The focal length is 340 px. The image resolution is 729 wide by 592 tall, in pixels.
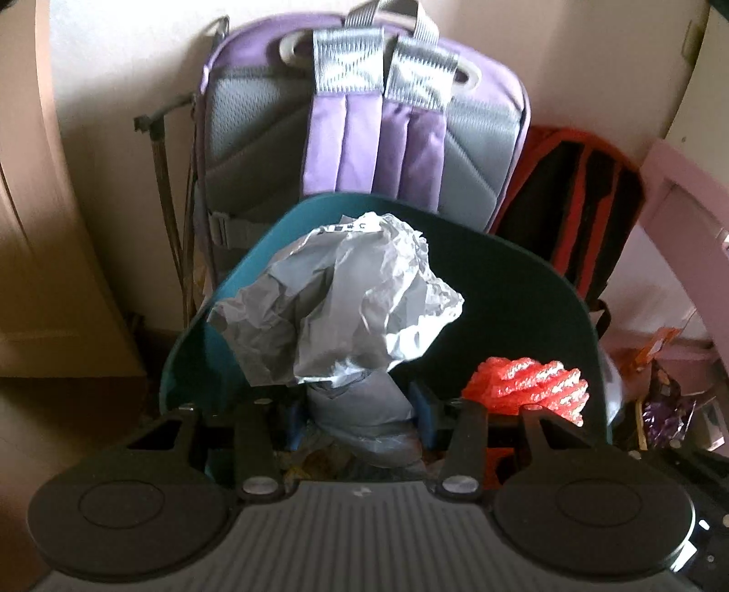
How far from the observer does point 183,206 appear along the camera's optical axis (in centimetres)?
44.6

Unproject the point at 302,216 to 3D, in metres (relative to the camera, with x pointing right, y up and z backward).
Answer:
(-0.040, 0.059, -0.224)

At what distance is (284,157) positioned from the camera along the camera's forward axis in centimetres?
25.2

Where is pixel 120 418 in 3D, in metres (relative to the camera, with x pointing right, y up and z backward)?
(-0.619, -0.297, -0.679)

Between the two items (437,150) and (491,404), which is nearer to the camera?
(491,404)

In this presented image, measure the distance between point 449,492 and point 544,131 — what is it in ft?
1.529

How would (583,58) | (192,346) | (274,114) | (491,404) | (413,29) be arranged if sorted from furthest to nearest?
(583,58) > (274,114) > (413,29) > (192,346) > (491,404)

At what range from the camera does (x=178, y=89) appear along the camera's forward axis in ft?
1.193

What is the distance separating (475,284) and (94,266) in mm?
646

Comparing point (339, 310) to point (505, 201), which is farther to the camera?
point (505, 201)

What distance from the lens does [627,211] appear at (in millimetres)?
410

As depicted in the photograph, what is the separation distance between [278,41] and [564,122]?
16.85 inches

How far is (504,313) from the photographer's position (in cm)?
27.0

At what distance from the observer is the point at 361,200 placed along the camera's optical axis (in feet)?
0.819

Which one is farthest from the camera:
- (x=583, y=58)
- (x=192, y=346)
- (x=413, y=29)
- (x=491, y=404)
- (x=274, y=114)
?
(x=583, y=58)

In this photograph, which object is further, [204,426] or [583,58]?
[583,58]

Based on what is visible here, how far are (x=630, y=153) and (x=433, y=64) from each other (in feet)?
1.505

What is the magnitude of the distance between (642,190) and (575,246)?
0.169 meters

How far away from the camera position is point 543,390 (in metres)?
0.107

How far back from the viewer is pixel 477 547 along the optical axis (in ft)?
0.142

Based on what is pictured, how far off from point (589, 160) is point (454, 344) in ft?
1.139

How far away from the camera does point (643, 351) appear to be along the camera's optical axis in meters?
0.662

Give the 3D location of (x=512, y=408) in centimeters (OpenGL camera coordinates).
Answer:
(5.0, -3.5, -10.2)
